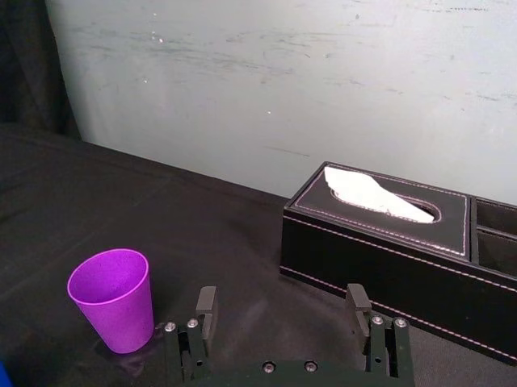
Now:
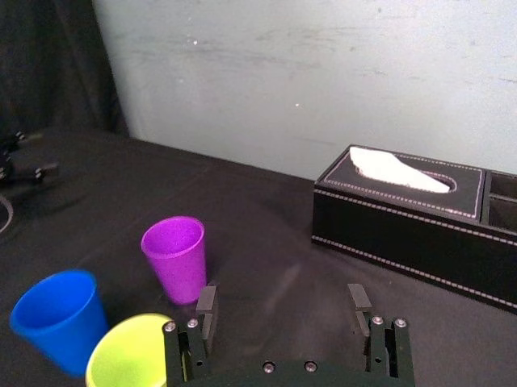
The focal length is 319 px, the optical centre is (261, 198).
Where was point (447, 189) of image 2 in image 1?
[431, 219]
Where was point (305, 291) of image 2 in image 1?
[271, 336]
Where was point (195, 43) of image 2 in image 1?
[160, 41]
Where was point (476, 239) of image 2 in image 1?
[466, 281]
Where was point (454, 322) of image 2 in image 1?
[440, 375]
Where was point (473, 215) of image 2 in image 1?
[462, 253]
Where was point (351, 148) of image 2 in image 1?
[326, 167]
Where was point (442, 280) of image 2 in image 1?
[424, 322]
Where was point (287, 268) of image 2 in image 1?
[250, 305]
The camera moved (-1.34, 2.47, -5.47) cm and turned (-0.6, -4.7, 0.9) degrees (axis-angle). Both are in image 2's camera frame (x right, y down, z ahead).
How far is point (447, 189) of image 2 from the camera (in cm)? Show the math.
Same point in image 1: (431, 219)
Lens distortion: small
With the camera's turn undone = (431, 219) rotated by (0.6, 4.7, -0.9) degrees = (466, 214)
Parallax in y = 214 - 189 = 25 px
Pixels from centre = 214 - 198 = 16 px
Depth = (focal length · move down - pixels from centre · move ahead) / parallax = (319 · 2.47 - 16 · (-5.47)) / 25 = (787.93 - (-87.52)) / 25 = 875.45 / 25 = 35.0 cm
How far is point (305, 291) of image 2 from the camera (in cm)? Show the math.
Same point in image 1: (271, 336)
Lens distortion: small
With the camera's turn undone = (271, 336) rotated by (0.6, 4.7, -0.9) degrees = (299, 333)
Parallax in y = 333 - 291 = 42 px
Pixels from centre = 333 - 198 = 135 px
Depth = (focal length · move down - pixels from centre · move ahead) / parallax = (319 · 2.47 - 135 · (-5.47)) / 42 = (787.93 - (-738.45)) / 42 = 1526.38 / 42 = 36.3 cm
